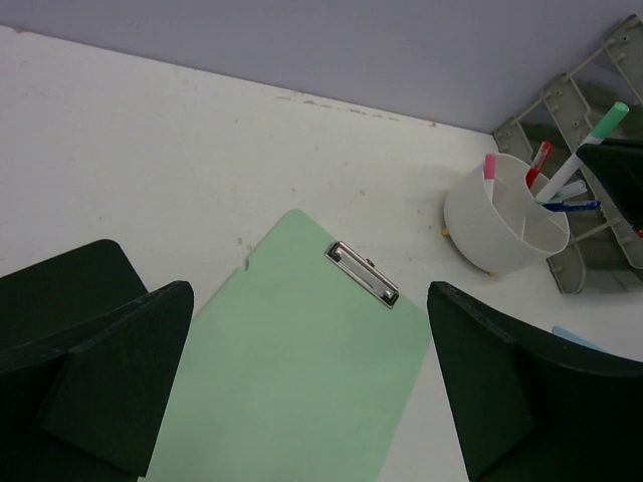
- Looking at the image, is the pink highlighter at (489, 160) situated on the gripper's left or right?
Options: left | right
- right
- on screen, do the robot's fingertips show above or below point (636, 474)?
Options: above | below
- above
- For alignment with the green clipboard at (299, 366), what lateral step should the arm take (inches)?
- 0.7 inches to the left
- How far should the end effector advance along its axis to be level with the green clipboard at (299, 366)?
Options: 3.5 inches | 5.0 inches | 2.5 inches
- 2.5 inches
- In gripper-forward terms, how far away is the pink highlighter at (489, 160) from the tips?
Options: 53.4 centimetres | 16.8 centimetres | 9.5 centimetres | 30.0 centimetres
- 30.0 centimetres
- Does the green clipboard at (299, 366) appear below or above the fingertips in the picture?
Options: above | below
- below
